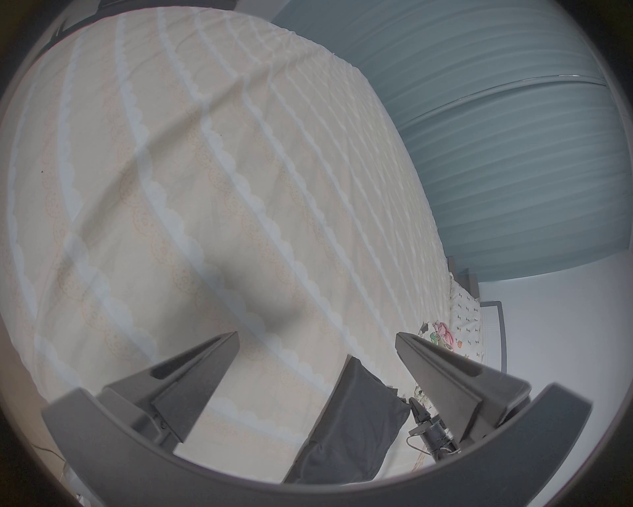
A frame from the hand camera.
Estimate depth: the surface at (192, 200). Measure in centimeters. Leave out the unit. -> 12.5
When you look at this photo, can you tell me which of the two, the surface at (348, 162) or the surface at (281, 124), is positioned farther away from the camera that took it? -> surface at (348, 162)
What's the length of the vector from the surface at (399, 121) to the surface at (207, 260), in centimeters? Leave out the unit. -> 151.1
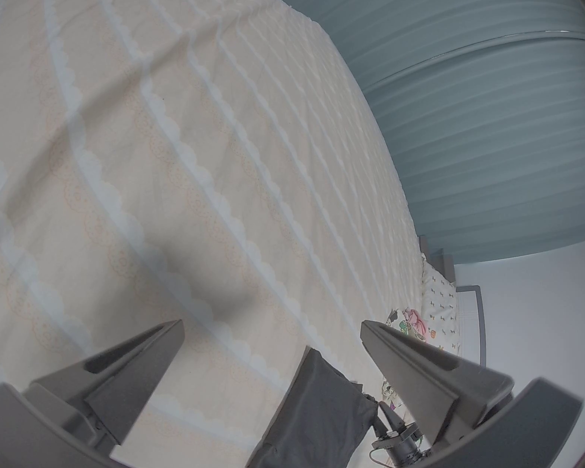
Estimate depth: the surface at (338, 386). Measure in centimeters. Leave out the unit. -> 25.7
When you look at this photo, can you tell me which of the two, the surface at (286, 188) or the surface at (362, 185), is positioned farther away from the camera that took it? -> surface at (362, 185)
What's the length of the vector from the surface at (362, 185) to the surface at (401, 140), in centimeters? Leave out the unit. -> 107.6
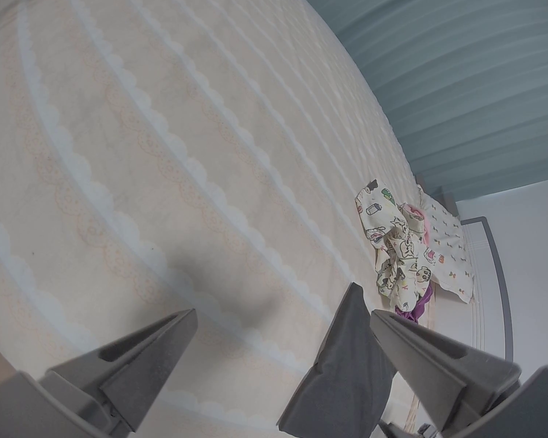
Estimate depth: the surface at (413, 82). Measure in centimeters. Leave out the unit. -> 92.2
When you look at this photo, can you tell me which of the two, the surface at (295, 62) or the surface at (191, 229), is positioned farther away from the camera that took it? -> surface at (295, 62)
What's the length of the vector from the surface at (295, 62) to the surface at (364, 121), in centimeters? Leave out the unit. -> 32.5
